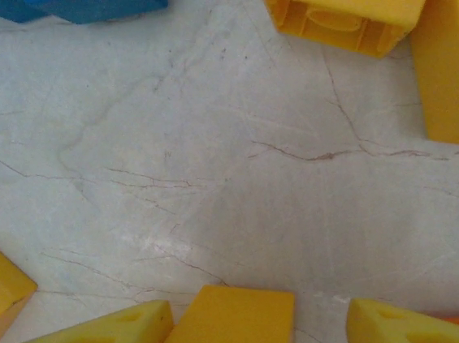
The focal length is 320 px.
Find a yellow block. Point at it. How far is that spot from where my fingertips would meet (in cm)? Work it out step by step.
Where the fingertips would meet: pixel (258, 315), depth ≈ 9.3 cm
Yellow block: pixel (224, 328), depth ≈ 8.6 cm
Forward = object depth - fingertip depth = 8.6 - 9.3 = -0.7 cm
Right of the fingertips ≈ -0.9 cm
Down from the fingertips ≈ 0.1 cm
Distance = √(forward² + right² + down²) = √((-0.7)² + (-0.9)² + 0.1²) = 1.1 cm
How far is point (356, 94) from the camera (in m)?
0.09
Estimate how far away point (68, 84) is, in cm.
10.9
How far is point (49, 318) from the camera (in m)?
0.13
